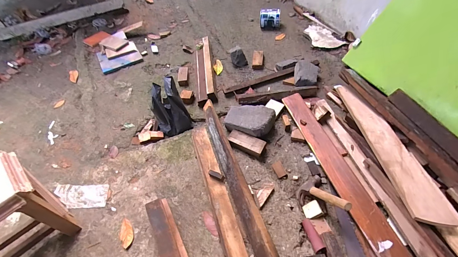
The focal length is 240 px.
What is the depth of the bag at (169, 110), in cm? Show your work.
Opposite edges: (152, 82), (176, 135)
True size ≈ 26.4 cm
Apparent size = √((176 - 152)² + (135 - 82)²) = 58 px
Depth = focal length × true size / apparent size = 240 × 26.4 / 58 = 109.2 cm
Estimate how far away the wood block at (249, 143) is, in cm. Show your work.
Opposite edges: (228, 134), (263, 150)
True size ≈ 16.0 cm
Apparent size = √((263 - 228)² + (150 - 134)²) = 38 px
Depth = focal length × true size / apparent size = 240 × 16.0 / 38 = 101.1 cm
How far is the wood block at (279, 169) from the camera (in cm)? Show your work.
Opposite edges: (274, 162), (283, 177)
True size ≈ 7.1 cm
Apparent size = √((283 - 274)² + (177 - 162)²) = 17 px
Depth = focal length × true size / apparent size = 240 × 7.1 / 17 = 100.2 cm
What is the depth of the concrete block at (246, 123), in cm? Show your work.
Opposite edges: (227, 113), (274, 124)
True size ≈ 21.0 cm
Apparent size = √((274 - 227)² + (124 - 113)²) = 48 px
Depth = focal length × true size / apparent size = 240 × 21.0 / 48 = 105.0 cm
